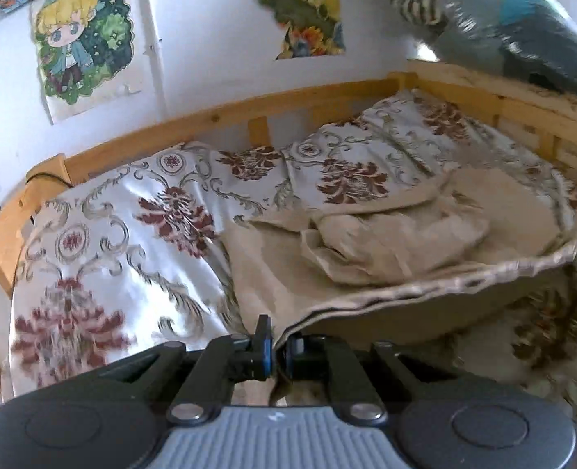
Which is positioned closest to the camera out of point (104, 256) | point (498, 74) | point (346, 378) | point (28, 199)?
point (346, 378)

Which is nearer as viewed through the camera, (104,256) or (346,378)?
(346,378)

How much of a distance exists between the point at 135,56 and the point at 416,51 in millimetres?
929

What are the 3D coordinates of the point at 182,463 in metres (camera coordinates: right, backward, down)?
(-0.018, -0.040, 0.040)

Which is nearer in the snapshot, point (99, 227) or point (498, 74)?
point (99, 227)

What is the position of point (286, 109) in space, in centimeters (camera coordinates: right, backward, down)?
(-0.2, -76.6, -33.2)

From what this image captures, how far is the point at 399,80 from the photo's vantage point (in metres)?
0.858

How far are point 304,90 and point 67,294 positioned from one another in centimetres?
72.2

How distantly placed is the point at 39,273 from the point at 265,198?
0.446 meters

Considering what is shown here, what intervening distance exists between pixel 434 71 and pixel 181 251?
89.8 cm

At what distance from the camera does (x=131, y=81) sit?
0.611 metres

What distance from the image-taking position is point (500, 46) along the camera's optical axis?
0.488 m

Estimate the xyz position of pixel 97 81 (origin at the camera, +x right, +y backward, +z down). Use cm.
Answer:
(-46.0, -56.8, -38.2)

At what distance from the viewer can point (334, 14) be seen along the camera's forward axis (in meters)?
0.741

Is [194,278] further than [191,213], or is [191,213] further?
[191,213]

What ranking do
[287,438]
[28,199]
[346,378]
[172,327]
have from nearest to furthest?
[287,438], [346,378], [172,327], [28,199]

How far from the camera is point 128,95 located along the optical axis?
62.5 centimetres

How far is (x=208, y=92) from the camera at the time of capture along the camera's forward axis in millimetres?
714

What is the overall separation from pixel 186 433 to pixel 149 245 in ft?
1.427

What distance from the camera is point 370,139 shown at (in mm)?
716

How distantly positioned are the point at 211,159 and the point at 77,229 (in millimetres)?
359

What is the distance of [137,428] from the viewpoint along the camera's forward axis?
47 millimetres

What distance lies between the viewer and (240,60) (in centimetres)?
70.8
